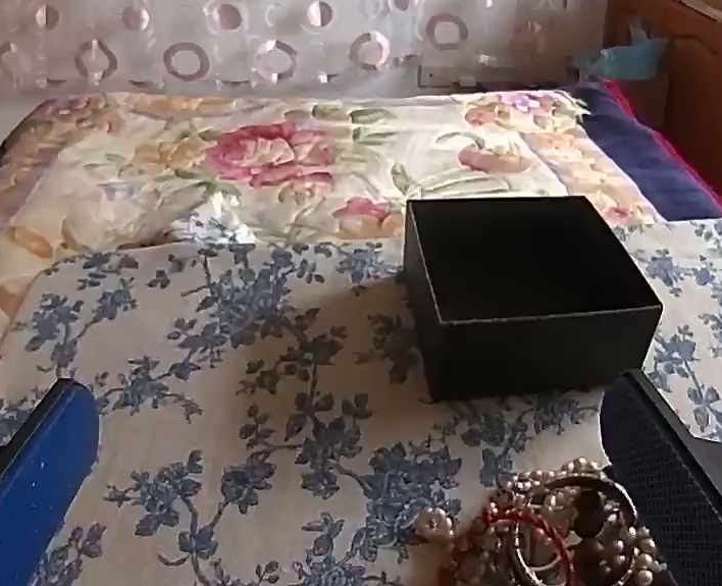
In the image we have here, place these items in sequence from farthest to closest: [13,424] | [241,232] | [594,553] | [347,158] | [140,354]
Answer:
[347,158], [241,232], [140,354], [13,424], [594,553]

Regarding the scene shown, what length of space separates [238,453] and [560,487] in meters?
0.157

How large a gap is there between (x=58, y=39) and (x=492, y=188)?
5.416ft

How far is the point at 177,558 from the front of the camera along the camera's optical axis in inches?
10.14

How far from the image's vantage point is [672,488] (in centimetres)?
8.4

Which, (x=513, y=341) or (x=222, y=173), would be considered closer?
(x=513, y=341)

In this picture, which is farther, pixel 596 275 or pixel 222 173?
pixel 222 173

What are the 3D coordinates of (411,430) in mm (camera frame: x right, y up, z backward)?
(26, -73, -325)

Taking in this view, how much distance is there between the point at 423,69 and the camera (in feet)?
7.145

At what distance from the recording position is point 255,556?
262 mm

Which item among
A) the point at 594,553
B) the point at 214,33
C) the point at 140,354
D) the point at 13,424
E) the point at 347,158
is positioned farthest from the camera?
the point at 214,33

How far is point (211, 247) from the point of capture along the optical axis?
1.470 ft

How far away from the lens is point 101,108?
132.5cm

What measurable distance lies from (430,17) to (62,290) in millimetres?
1972

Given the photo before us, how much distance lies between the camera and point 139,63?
1.999 meters

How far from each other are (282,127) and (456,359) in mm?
1119

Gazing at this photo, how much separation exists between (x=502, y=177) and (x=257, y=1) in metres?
1.245

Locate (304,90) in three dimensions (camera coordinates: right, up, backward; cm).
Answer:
(-20.3, 72.3, -215.9)

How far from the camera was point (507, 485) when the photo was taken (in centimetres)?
28.4

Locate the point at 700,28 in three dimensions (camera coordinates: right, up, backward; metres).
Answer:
(1.074, 0.791, -1.628)

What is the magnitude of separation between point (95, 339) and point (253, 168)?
0.873 meters

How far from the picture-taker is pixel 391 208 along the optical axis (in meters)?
1.058

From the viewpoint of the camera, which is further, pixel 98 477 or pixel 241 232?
pixel 241 232
